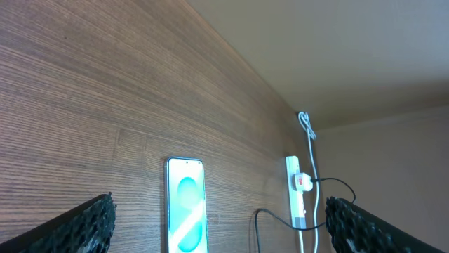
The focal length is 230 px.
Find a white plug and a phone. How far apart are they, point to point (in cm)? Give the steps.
White plug: pixel (302, 178), depth ≈ 63.1 cm
Phone: pixel (186, 228), depth ≈ 29.2 cm
Gap across the image ≈ 26.4 cm
Depth gap = 63.1 - 29.2 = 33.9 cm
Total distance = √(gap across the image² + depth gap²) = √(26.4² + 33.9²) = 43.0 cm
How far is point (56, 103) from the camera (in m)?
0.208
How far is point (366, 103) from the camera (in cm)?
82.9
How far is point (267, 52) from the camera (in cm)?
57.0
